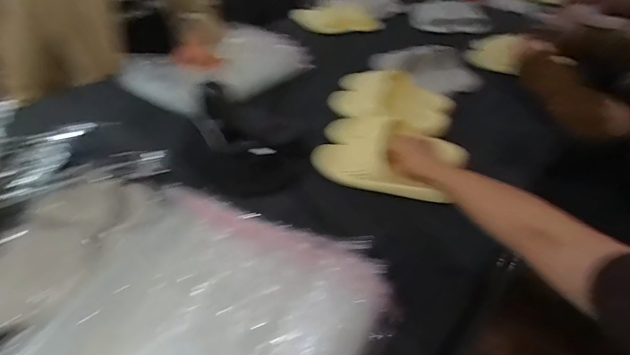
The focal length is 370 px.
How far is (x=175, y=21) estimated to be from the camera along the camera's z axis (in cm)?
113.2

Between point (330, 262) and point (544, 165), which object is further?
point (544, 165)

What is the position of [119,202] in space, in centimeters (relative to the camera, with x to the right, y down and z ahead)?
(-30.9, 4.0, 58.8)

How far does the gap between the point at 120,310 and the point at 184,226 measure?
0.127 m

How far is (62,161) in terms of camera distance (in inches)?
19.75

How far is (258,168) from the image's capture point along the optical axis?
64.4 cm

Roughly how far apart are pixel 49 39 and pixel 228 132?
0.761 m

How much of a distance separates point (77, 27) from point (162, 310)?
0.959m

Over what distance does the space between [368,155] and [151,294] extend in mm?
395

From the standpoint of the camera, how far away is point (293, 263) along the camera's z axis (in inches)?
18.61

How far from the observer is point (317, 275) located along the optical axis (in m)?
0.460

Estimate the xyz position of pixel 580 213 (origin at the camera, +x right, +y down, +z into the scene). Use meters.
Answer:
(0.739, 0.100, 1.037)

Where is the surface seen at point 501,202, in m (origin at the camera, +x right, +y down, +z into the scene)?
(0.228, 0.030, 0.456)

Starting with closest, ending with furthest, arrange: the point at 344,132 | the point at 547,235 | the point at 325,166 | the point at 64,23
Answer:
the point at 547,235, the point at 325,166, the point at 344,132, the point at 64,23

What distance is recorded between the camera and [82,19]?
3.342ft

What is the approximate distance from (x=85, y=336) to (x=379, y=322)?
324 mm

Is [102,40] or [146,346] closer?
[146,346]

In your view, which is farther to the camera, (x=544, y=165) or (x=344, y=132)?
(x=544, y=165)

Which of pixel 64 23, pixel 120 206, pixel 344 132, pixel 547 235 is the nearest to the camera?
pixel 547 235

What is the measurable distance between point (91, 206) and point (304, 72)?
2.254ft

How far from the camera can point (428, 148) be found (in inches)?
25.13

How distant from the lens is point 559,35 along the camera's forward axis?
3.563ft

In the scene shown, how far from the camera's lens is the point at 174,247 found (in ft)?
1.603
